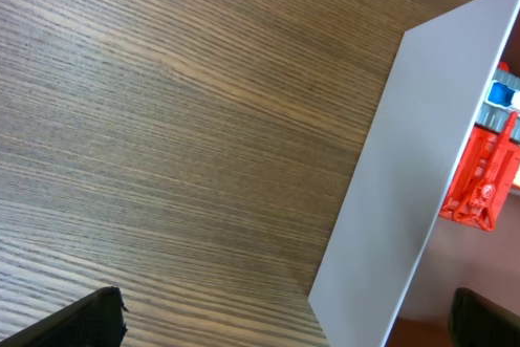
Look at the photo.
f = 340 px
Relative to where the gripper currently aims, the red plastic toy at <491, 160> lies 10cm right and 1cm up.
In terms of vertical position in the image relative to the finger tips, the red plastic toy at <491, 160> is further up.
